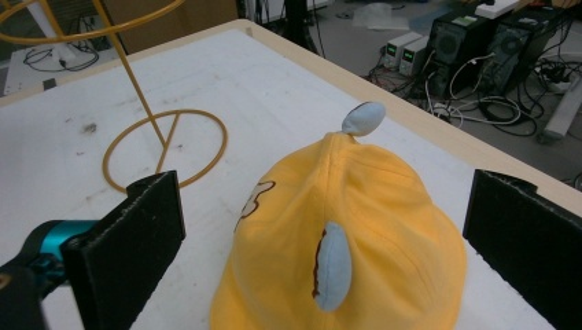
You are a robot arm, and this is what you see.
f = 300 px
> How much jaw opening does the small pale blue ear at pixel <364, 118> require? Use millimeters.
Approx. 30 millimeters.
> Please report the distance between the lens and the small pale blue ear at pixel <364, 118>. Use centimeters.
Approx. 20.4 centimeters.
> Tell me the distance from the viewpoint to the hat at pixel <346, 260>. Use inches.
Approx. 5.7 inches.
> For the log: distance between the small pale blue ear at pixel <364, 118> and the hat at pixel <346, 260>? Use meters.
Approx. 0.100 meters.
